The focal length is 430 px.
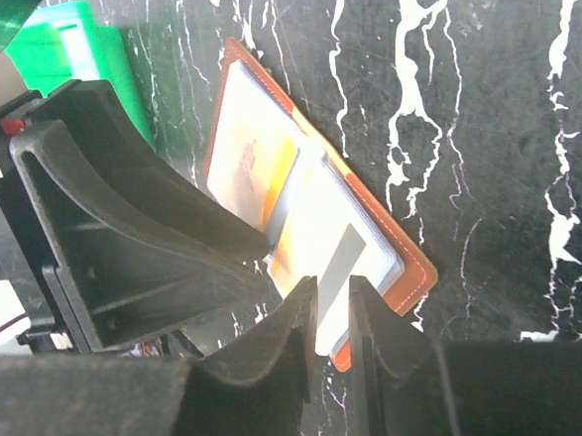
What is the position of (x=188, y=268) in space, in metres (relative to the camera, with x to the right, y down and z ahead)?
(-0.046, 0.023, 0.200)

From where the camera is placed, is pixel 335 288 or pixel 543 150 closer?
pixel 543 150

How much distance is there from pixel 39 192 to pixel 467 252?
154mm

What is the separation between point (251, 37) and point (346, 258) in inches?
4.75

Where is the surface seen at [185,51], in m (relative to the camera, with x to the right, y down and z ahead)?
(-0.065, -0.104, 0.279)

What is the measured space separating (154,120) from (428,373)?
0.354 metres

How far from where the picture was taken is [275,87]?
0.699 ft

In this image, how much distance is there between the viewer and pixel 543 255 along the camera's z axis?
0.127 m

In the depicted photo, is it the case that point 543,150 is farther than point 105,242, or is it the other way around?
point 105,242

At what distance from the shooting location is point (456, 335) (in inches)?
6.51

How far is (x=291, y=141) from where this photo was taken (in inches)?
8.10

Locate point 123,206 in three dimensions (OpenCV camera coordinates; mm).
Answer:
(-66, -4, 180)

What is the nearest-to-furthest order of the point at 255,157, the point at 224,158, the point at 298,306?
the point at 298,306
the point at 255,157
the point at 224,158

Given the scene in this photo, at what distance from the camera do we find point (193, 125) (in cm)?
30.2

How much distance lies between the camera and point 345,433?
10.21 inches

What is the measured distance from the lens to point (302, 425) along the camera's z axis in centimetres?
8.7

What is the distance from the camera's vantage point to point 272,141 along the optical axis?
22.0 centimetres

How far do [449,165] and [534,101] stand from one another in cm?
3.6

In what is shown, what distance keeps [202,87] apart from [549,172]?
0.214m

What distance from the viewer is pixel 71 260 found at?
177 millimetres

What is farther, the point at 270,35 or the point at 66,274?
the point at 270,35

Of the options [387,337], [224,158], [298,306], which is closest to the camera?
[387,337]

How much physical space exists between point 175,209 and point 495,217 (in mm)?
156
